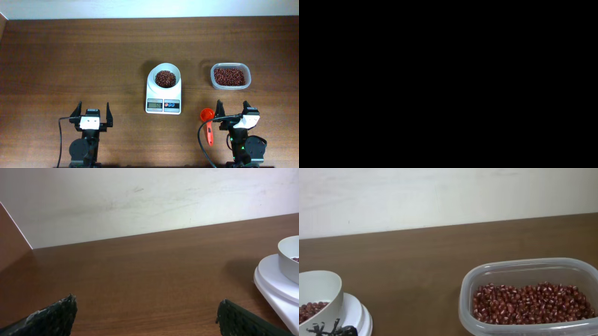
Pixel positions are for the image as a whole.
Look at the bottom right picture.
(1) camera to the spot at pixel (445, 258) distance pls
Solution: I'd say 496 millimeters.
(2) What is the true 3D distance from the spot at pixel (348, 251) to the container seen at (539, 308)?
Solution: It's about 468 millimeters.
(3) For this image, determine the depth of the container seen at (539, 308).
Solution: 271 millimeters, roughly.
